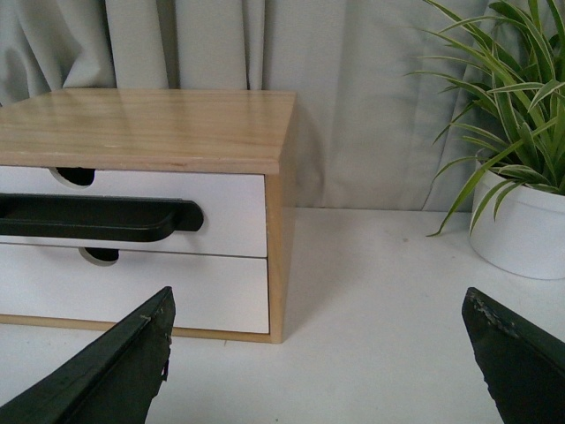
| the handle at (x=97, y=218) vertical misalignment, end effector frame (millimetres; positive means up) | -69 |
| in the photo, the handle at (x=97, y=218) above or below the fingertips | above |
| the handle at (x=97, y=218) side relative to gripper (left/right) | left |
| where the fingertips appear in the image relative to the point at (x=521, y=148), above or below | below |
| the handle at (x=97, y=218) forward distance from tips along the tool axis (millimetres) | 160 |
